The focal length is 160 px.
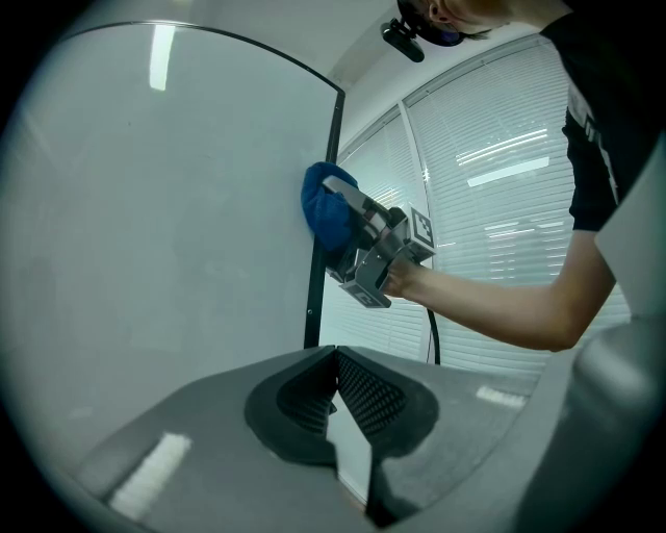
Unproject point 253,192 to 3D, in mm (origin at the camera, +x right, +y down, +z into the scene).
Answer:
(-96, -87, 164)

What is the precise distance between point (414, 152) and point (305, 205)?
0.748 meters

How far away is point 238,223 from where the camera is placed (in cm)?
15.4

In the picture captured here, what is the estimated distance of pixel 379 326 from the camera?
679 mm

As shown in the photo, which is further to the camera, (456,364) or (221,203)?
(456,364)

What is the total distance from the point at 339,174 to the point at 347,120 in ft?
4.694

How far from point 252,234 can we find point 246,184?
6.3 centimetres

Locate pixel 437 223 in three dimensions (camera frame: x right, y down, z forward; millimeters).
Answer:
(392, -162, 525)

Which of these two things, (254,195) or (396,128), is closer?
(254,195)

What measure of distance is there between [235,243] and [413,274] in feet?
0.774

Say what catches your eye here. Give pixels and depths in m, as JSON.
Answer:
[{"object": "cloth", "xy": [325, 209], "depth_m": 0.183}]

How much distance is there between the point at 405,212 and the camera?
20.6 cm

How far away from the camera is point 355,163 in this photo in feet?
3.195

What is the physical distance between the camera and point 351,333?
81.1cm

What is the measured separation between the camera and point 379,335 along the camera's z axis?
67.2 cm

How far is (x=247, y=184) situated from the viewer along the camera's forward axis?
160mm

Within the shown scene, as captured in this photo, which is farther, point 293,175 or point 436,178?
point 436,178

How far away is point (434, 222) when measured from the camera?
0.535 metres
